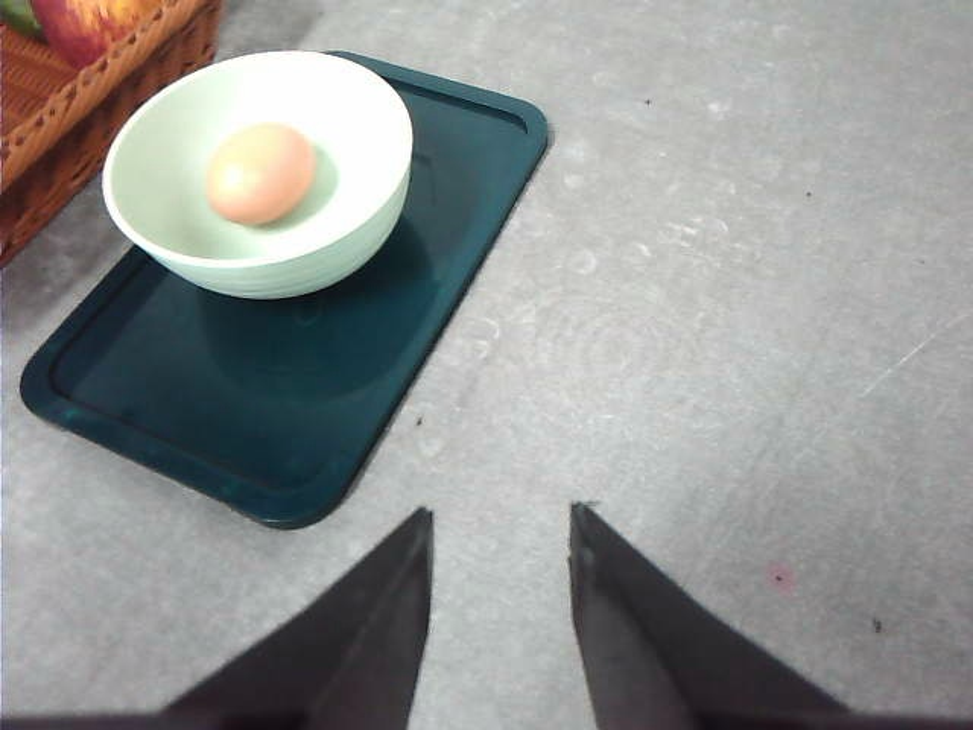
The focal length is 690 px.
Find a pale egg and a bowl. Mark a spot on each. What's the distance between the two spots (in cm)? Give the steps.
Pale egg: pixel (262, 168), depth ≈ 32.2 cm
Bowl: pixel (353, 117), depth ≈ 33.7 cm
Gap across the image ≈ 4.9 cm
Depth gap = 33.7 - 32.2 = 1.5 cm
Total distance = √(gap across the image² + depth gap²) = √(4.9² + 1.5²) = 5.1 cm
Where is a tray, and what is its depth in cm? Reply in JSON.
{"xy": [259, 403], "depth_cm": 30.3}
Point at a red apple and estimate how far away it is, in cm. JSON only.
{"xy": [82, 29], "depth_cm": 35.9}
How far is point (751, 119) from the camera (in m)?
0.395
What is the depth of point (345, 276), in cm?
30.7
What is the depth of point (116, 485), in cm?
28.9
